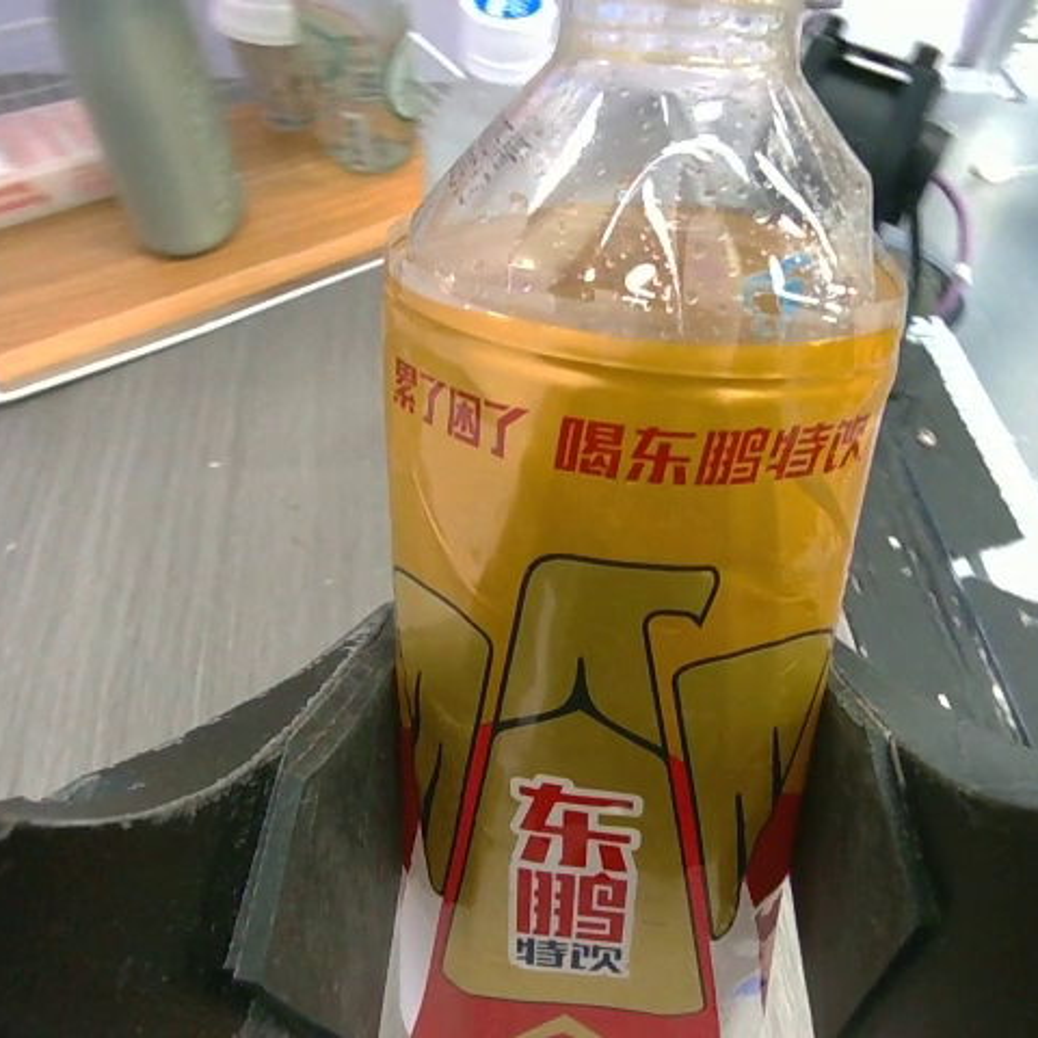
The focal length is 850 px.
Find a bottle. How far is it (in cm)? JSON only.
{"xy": [647, 301], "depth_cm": 7.7}
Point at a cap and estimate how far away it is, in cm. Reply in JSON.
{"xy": [504, 33], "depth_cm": 27.1}
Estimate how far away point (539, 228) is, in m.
0.081
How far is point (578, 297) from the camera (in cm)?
7.7
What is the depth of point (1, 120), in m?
0.486
